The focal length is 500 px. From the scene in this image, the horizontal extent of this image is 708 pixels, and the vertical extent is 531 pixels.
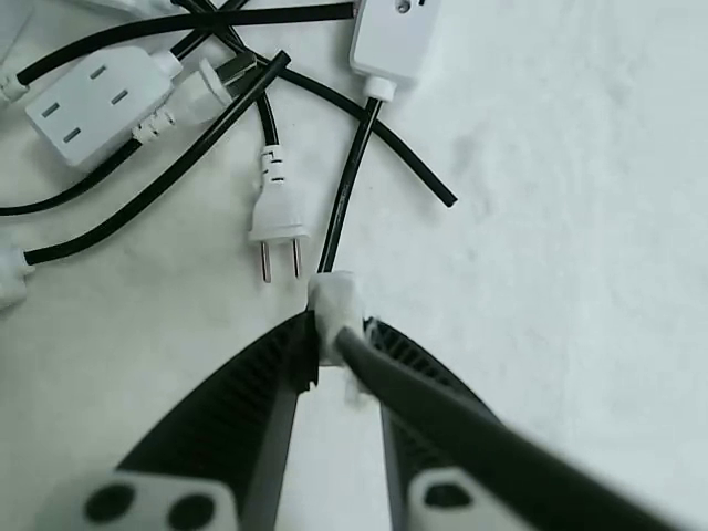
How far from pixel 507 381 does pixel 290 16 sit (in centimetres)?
16.5

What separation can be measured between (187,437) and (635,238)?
0.179 metres

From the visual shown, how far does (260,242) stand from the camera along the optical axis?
19.8cm

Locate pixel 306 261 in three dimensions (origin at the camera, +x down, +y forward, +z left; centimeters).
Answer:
(-0.2, 19.8, 2.2)

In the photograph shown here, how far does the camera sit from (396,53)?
179 mm

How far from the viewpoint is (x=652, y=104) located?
0.641 feet

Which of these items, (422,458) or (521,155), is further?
(521,155)

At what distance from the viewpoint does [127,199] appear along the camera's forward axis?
19.9 centimetres

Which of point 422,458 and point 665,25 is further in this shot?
point 665,25

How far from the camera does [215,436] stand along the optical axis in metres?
0.090

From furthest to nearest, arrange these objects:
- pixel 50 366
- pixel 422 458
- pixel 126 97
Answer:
pixel 50 366 > pixel 126 97 > pixel 422 458

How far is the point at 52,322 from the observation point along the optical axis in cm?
19.9

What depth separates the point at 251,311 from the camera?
0.198 m

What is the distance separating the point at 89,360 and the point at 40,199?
67 millimetres

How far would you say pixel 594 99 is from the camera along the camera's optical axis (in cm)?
19.6

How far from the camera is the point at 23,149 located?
0.199 m

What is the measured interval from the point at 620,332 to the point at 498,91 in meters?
0.106

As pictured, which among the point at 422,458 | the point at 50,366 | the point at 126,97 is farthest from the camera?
the point at 50,366

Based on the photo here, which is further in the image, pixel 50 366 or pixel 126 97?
pixel 50 366

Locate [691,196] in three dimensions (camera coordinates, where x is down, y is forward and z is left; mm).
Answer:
(-27, 195, -128)

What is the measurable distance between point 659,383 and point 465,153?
0.118m

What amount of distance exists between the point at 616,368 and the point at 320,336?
0.131 meters

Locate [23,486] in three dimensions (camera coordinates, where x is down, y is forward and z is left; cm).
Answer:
(8.9, 20.0, 13.7)
